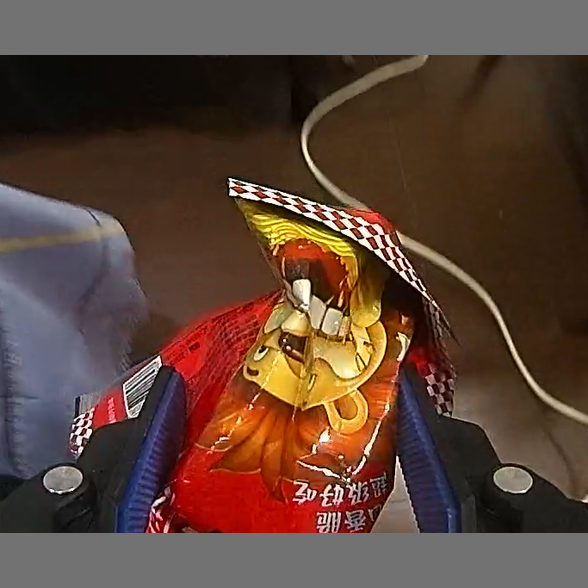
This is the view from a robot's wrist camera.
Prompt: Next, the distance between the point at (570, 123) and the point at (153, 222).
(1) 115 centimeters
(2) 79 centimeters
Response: (2)

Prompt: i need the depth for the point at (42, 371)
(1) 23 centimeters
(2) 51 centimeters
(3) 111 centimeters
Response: (1)

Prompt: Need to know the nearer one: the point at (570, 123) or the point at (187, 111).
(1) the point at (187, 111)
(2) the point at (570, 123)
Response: (1)

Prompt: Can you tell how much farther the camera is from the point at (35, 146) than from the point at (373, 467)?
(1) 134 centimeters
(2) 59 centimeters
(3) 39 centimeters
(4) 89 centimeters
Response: (2)

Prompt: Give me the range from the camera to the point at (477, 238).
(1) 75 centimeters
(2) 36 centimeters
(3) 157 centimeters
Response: (1)

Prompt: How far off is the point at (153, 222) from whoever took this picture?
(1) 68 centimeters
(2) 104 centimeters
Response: (1)

